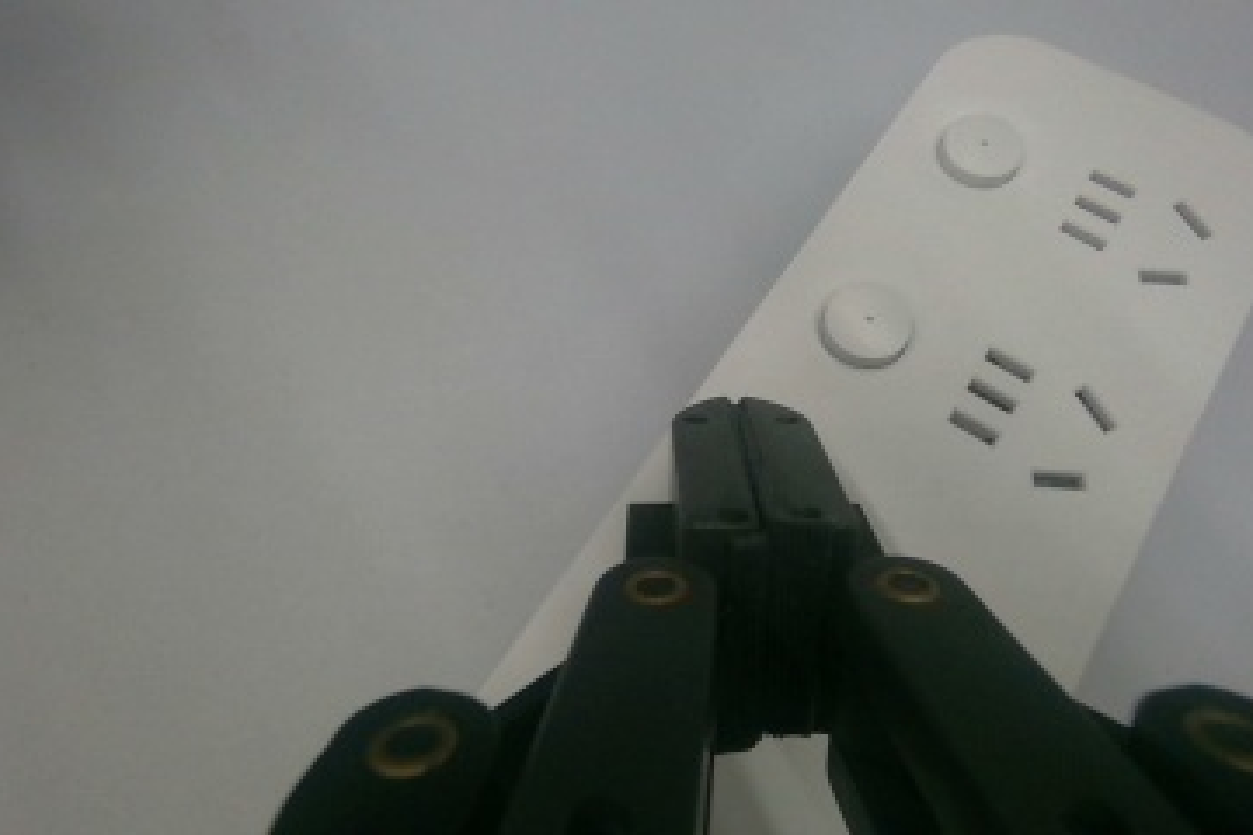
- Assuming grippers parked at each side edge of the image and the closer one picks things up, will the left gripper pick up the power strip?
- No
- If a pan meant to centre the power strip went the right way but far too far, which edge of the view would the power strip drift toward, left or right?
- Left
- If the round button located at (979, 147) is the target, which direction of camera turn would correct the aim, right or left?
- Right
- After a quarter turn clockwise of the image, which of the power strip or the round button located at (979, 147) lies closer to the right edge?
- The round button
